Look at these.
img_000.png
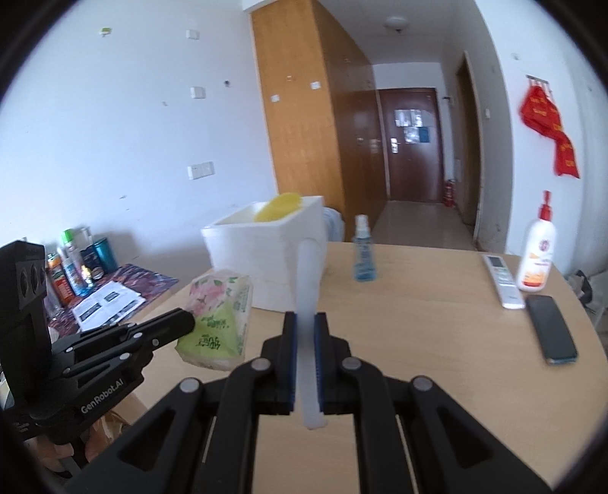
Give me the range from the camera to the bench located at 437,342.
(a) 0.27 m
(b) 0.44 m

a

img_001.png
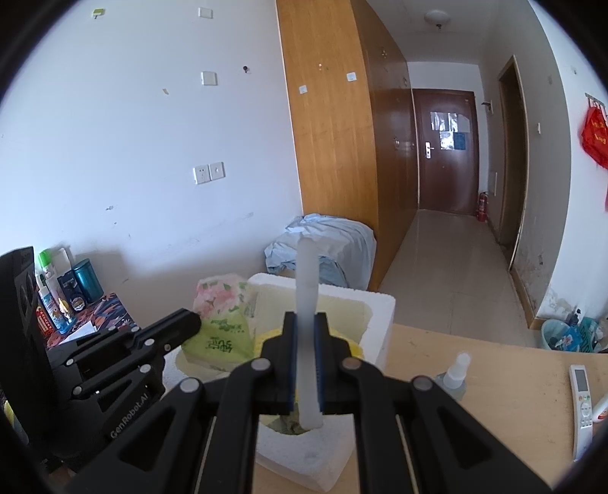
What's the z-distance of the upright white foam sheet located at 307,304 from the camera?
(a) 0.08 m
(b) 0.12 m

b

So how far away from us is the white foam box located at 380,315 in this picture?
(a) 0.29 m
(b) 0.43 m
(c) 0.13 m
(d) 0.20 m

d

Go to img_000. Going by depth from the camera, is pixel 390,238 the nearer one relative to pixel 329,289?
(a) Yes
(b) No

b

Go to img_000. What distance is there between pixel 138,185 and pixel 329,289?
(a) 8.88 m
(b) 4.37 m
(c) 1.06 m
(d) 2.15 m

c

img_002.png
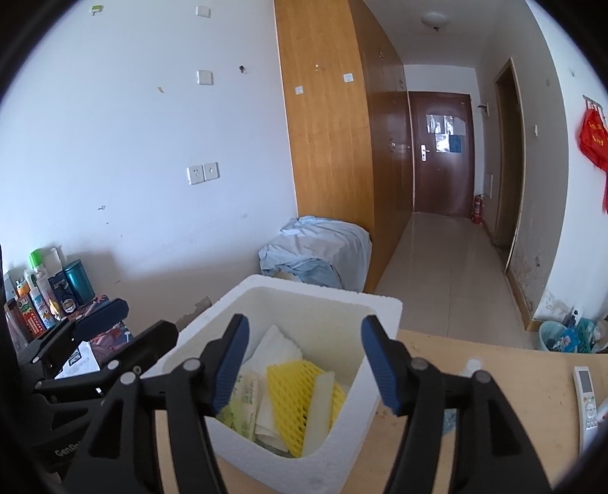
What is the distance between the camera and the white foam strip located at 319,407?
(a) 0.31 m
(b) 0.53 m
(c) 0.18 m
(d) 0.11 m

c

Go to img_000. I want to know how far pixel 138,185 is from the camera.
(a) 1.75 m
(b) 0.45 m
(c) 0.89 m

c

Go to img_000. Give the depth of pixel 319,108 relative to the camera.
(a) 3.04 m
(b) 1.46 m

b

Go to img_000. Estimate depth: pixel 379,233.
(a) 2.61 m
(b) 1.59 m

a

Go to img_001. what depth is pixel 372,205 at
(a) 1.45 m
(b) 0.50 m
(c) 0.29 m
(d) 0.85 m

a

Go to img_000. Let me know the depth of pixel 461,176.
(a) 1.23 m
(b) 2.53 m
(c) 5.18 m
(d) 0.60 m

b

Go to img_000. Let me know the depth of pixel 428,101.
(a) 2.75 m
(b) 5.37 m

a

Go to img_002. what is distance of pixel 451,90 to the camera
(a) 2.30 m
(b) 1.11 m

a

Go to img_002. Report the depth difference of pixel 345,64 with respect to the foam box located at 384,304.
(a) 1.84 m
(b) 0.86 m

b

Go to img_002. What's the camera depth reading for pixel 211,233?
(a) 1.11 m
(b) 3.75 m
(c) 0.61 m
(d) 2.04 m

a

